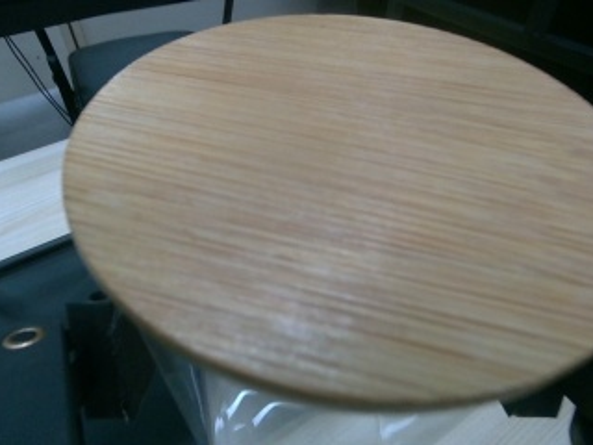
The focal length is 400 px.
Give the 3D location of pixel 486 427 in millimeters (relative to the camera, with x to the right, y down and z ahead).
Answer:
(105, 114, 230)

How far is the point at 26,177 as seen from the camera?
14.69 inches

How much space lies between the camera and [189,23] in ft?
4.808

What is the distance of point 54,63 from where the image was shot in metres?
0.895

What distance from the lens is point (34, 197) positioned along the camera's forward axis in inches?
13.91

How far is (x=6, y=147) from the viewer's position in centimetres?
152.4

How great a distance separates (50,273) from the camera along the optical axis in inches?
10.94

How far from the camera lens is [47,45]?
0.858 meters

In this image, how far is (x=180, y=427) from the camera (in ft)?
0.696

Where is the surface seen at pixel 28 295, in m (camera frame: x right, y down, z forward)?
(-0.185, 0.051, 0.264)

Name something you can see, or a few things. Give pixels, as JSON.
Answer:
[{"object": "round bamboo lid", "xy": [356, 203]}]
